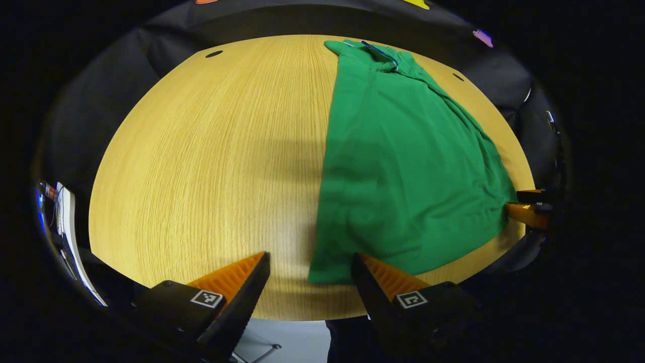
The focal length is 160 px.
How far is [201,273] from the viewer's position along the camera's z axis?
0.349 feet

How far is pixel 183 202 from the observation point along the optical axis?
125 mm
